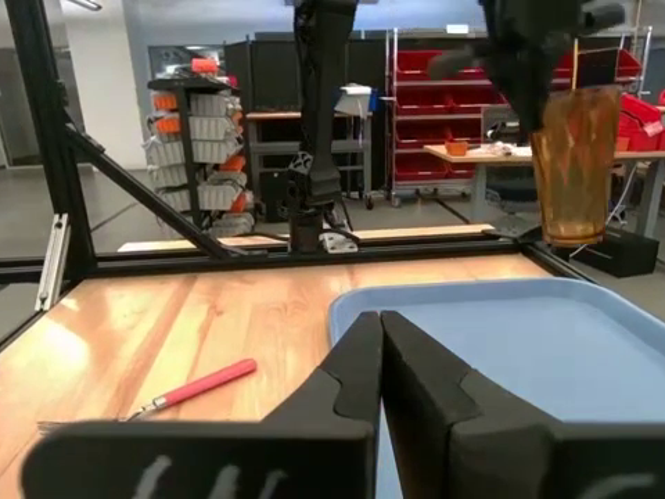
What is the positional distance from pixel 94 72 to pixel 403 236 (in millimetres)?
4794

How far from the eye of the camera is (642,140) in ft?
7.594

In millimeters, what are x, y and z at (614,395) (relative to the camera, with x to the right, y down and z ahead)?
(245, 127, 386)

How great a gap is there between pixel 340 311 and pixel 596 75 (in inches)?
146.42

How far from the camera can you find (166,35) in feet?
14.852

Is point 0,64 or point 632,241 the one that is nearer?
point 632,241

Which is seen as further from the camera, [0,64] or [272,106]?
[0,64]

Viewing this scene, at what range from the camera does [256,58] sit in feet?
11.370

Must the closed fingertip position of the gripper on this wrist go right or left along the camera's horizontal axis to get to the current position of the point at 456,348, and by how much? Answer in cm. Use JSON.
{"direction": "right", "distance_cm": 11.8}

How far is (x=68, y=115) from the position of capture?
0.617m

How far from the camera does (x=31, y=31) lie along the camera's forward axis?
0.569 meters

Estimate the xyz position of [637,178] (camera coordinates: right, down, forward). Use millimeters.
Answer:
(2031, -475, 2964)

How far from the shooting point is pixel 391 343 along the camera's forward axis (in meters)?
0.086

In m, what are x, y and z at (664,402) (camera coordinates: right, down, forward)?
(0.279, 0.129, 0.374)

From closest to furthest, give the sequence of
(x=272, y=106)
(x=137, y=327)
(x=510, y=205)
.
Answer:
(x=137, y=327) < (x=510, y=205) < (x=272, y=106)

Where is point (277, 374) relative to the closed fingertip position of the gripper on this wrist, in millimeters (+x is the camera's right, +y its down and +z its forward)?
(-64, 103, 327)

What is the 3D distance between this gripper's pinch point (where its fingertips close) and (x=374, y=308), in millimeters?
455

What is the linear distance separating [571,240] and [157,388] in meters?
0.455

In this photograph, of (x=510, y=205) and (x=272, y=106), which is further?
(x=272, y=106)

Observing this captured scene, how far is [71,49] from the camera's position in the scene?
435.1cm

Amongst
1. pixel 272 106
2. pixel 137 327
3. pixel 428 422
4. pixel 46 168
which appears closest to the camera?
pixel 428 422

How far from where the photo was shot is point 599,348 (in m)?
0.457

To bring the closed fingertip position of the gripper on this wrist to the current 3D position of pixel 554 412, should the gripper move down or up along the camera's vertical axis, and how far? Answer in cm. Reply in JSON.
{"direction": "down", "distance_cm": 11.6}

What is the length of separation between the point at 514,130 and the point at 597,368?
2.324m

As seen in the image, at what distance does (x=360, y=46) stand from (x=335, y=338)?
3.853 meters

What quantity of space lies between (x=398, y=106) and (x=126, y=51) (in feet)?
9.185

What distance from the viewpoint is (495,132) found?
8.320 ft
